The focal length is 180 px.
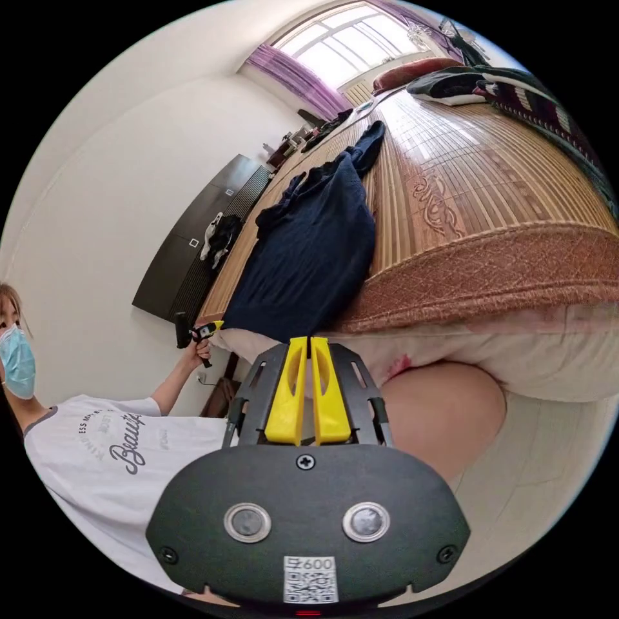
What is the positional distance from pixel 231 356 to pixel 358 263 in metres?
2.014

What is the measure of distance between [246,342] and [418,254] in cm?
50.4

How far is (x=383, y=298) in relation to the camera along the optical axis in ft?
0.633

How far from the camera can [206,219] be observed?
1.597 meters

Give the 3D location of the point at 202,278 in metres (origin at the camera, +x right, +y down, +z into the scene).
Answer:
(-1.062, -0.378, 1.574)

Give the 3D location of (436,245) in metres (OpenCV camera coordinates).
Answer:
(0.123, -0.070, 0.145)

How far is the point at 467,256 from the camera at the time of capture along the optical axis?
114 millimetres

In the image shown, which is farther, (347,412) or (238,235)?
(238,235)

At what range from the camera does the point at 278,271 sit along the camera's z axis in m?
0.411

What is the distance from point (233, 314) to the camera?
547mm

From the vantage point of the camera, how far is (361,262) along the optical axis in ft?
0.754

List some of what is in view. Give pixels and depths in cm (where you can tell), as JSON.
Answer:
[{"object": "dark cabinet", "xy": [193, 245], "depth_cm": 152.3}, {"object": "mat", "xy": [490, 187]}, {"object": "sweater", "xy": [309, 251]}, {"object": "red pillow", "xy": [405, 67]}]

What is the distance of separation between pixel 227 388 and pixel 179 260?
4.365ft

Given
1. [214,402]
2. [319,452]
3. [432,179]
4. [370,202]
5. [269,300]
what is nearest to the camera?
[319,452]

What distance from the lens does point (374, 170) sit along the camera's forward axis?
0.308m

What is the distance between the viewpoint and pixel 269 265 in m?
0.467

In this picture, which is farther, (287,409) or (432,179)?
(432,179)

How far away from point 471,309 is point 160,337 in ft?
6.832
